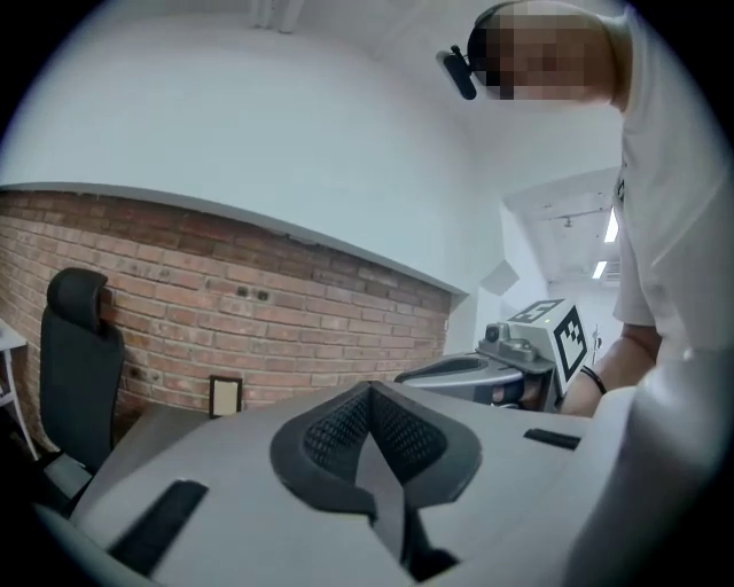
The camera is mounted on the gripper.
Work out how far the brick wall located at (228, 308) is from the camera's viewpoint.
493mm
